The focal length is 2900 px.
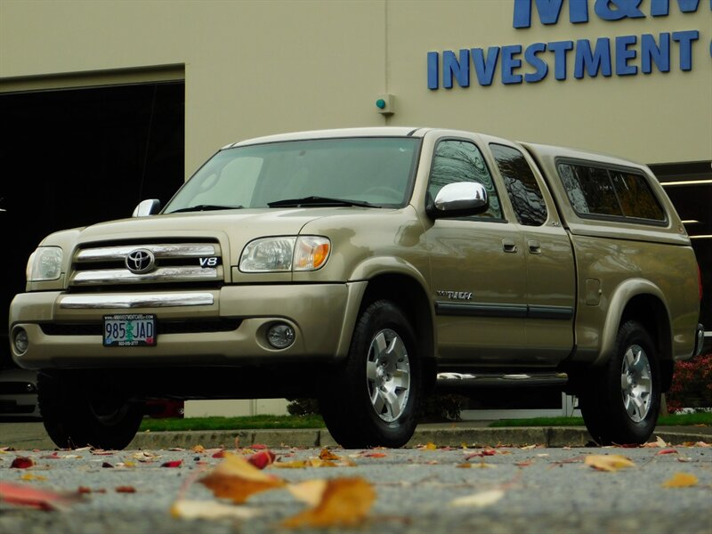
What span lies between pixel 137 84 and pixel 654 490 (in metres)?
29.3

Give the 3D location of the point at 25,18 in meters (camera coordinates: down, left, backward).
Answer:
(-3.25, 4.32, -37.94)

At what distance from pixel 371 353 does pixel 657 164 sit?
17.7 meters

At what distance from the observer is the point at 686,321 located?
20.2 meters

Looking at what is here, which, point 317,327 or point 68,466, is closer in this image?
point 68,466

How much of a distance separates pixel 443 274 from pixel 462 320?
0.43m

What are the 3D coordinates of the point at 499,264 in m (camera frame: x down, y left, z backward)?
(-0.01, -0.83, -16.67)

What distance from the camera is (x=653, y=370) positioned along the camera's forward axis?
19437mm

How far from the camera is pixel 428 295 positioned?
610 inches

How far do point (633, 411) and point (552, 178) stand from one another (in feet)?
5.28

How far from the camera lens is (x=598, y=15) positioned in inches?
1273

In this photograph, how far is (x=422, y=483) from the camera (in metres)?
8.79

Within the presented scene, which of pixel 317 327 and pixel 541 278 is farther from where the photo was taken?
pixel 541 278

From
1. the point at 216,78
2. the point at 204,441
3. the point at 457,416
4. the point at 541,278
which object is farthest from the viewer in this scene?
the point at 216,78

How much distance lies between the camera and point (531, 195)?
59.5 feet

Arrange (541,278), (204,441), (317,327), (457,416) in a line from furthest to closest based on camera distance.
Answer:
(457,416) → (204,441) → (541,278) → (317,327)

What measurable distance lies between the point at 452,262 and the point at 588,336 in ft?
8.04

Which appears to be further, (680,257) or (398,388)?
(680,257)

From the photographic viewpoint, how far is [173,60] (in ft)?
120

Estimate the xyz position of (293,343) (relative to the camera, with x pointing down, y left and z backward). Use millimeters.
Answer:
(369, 304, -14062)

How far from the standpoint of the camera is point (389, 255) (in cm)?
1489

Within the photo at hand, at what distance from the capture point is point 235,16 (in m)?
36.0

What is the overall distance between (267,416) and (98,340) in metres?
16.7
